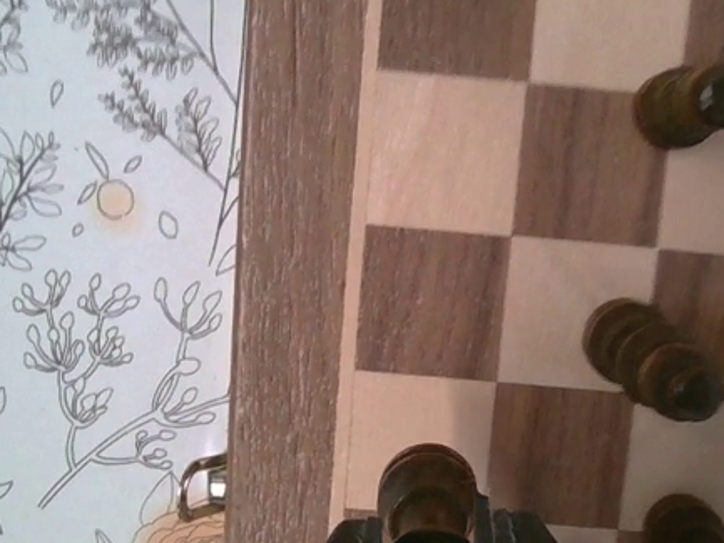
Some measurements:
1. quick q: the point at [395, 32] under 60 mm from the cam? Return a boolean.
False
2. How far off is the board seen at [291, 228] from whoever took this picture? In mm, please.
About 150 mm.
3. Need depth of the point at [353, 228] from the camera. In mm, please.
I'd say 149 mm.
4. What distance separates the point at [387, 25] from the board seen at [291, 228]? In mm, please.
It's about 45 mm.
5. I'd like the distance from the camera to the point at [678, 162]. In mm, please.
About 141 mm from the camera.
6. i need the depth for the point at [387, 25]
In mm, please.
Estimated at 144 mm.
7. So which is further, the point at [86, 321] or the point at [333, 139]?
I'd go with the point at [86, 321].
